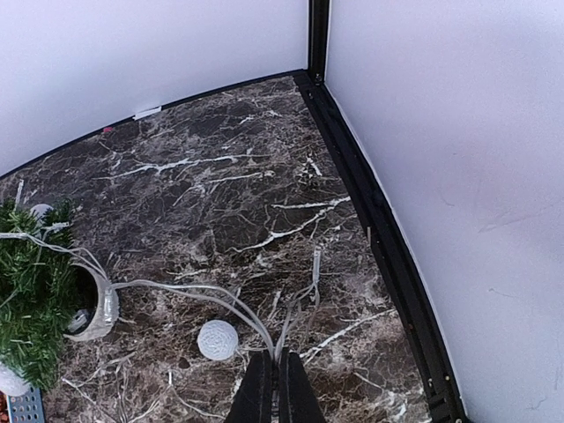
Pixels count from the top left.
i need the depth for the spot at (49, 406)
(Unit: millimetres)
319
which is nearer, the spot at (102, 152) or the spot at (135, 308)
spot at (135, 308)
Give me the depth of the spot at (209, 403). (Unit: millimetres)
330
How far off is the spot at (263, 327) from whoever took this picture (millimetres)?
366
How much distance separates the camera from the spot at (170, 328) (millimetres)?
376
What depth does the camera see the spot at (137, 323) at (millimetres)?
379
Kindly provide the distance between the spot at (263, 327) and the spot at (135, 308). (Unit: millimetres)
188
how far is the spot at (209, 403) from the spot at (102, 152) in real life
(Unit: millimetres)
481
